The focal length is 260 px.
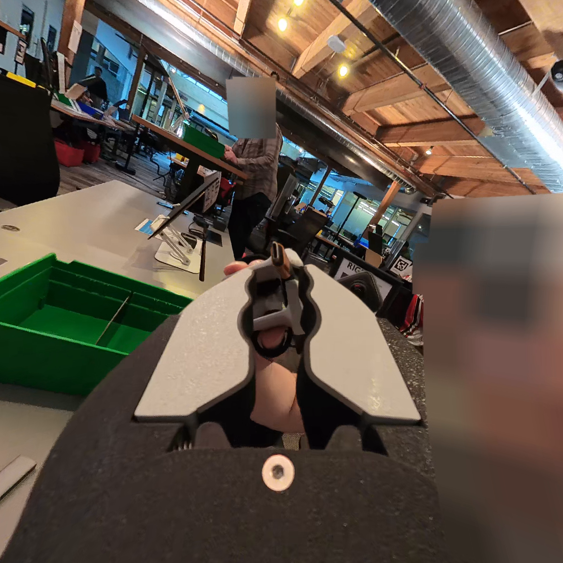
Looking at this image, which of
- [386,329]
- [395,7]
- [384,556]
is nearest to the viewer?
[384,556]

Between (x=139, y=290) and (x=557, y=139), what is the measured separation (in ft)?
12.917

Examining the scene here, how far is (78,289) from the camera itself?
1.641 feet

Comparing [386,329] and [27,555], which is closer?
[27,555]

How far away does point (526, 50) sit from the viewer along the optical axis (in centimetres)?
258.7

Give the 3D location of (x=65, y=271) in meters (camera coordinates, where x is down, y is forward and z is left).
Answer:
(-0.018, 0.486, 0.396)

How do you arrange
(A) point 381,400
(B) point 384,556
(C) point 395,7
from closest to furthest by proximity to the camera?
(B) point 384,556
(A) point 381,400
(C) point 395,7

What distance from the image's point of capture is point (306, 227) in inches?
102.51

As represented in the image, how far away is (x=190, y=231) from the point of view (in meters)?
1.449

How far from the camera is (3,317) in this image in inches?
15.19

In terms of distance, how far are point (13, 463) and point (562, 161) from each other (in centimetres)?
436.4

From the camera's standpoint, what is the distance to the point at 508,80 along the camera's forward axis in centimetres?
225.5

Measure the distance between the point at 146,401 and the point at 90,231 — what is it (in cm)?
108.7

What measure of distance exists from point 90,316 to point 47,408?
21.7 cm

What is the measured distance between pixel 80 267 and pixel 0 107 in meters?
1.121

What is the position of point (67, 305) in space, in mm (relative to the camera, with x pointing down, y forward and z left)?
(46, 506, 410)

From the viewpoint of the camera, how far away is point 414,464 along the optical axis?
5.3cm

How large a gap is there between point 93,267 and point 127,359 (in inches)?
20.71

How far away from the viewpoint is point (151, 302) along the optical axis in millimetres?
543

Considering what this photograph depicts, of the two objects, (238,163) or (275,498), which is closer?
(275,498)

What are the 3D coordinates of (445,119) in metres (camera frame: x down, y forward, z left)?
(-2.858, 4.740, -2.920)

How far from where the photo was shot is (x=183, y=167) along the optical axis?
383.8 cm

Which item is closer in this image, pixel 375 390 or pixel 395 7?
pixel 375 390
